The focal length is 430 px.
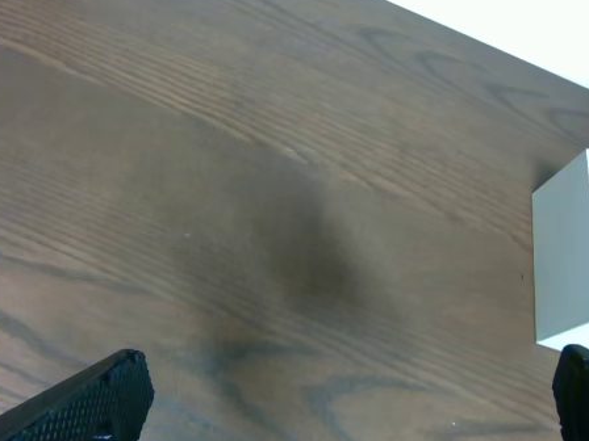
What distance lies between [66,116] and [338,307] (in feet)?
1.018

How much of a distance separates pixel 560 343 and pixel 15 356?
0.454 metres

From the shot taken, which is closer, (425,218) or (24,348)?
(24,348)

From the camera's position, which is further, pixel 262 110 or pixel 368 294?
pixel 262 110

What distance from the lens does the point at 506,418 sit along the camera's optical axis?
35.7 centimetres

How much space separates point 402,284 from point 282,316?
121mm

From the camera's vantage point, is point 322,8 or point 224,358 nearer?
point 224,358

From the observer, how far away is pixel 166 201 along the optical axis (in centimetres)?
40.0

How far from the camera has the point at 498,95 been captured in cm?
56.2

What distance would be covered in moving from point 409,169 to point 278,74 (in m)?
0.189

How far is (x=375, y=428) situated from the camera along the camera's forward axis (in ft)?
1.106

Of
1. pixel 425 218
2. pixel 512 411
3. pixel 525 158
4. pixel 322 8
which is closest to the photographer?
pixel 512 411

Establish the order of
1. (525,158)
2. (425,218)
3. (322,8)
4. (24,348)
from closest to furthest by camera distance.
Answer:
(24,348)
(425,218)
(525,158)
(322,8)

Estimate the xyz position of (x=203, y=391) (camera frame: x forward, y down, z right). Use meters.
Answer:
(0.330, 0.129, -0.067)

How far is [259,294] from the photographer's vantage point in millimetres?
373

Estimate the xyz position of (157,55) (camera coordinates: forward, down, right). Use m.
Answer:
(0.480, -0.179, -0.147)

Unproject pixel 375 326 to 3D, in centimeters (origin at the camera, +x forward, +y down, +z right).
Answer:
(37.7, 9.5, 7.3)

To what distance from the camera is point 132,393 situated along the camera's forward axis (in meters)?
0.092

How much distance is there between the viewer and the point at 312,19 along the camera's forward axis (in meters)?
0.560

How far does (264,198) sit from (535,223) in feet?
1.006

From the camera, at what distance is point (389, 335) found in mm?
376

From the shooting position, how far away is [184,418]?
1.050ft

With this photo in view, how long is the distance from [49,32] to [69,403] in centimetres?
50.1
